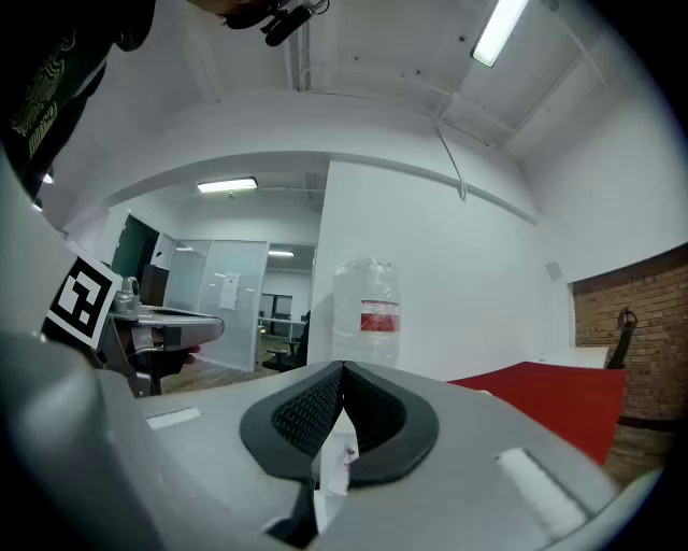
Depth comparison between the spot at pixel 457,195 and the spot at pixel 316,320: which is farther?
spot at pixel 457,195

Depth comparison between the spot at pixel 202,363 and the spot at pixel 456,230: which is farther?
spot at pixel 202,363

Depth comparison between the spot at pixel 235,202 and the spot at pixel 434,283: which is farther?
spot at pixel 235,202

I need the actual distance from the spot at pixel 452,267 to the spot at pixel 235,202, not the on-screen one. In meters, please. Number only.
3.664

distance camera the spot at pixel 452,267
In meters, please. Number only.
0.853

